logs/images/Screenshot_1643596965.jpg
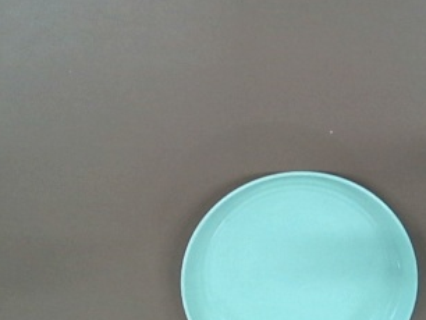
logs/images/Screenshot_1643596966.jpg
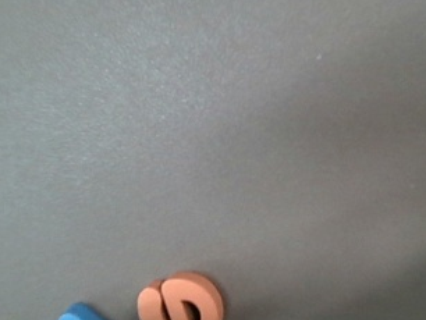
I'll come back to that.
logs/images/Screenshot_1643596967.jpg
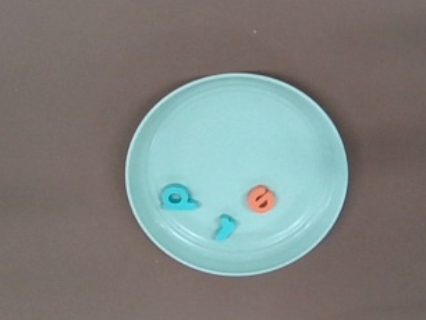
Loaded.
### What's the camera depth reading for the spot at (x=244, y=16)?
45.3 centimetres

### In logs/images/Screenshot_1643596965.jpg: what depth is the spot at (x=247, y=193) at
44.5 centimetres

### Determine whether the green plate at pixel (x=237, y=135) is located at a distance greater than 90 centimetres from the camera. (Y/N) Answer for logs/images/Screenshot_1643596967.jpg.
N

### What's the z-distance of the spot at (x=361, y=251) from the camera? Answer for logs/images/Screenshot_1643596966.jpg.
16.3 centimetres

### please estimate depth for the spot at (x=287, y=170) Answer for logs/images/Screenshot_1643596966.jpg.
16.5 centimetres

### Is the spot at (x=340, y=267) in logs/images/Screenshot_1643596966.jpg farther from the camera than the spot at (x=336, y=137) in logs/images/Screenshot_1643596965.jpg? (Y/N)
N

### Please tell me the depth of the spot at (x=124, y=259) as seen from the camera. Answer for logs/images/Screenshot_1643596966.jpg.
18.0 centimetres

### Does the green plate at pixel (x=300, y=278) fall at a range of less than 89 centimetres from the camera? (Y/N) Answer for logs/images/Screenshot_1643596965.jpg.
Y

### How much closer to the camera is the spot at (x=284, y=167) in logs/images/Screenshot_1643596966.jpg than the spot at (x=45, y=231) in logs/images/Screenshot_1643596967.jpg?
37.8 centimetres

